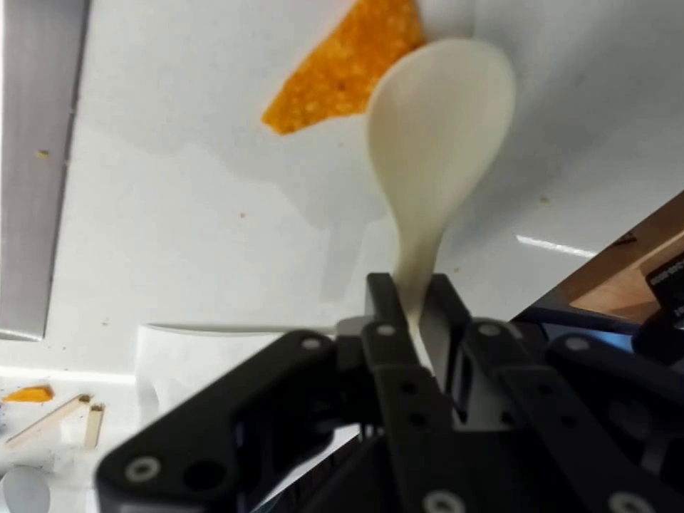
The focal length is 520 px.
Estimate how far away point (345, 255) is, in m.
0.19
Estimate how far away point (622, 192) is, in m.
0.19
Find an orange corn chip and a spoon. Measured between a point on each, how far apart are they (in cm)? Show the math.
Orange corn chip: at (325, 91), depth: about 13.5 cm
Spoon: at (443, 95), depth: about 13.3 cm
Offset across the image: about 3.0 cm
Depth offset = 13.5 - 13.3 = 0.2 cm
Total distance = sqrt(offset across the image^2 + depth offset^2) = sqrt(3.0^2 + 0.2^2) = 3.0 cm
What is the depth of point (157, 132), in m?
0.14
